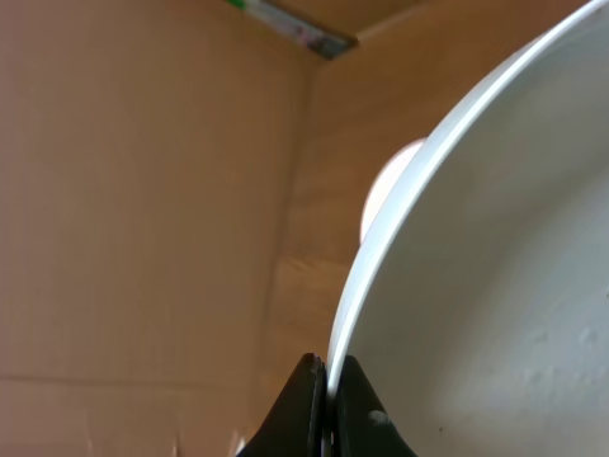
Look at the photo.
the spot at <164, 47> camera depth:
26 inches
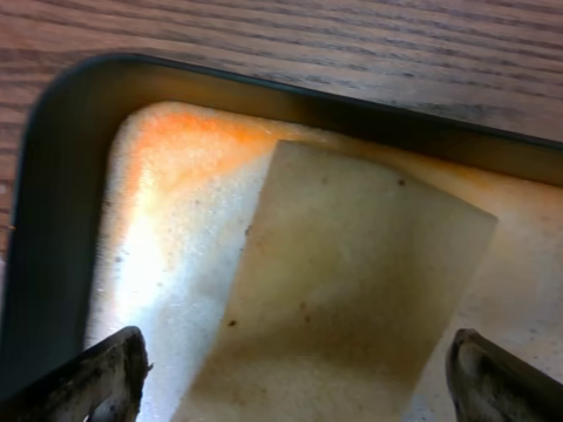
the foamy black-rimmed tray @ <63, 176> camera depth:
4 inches
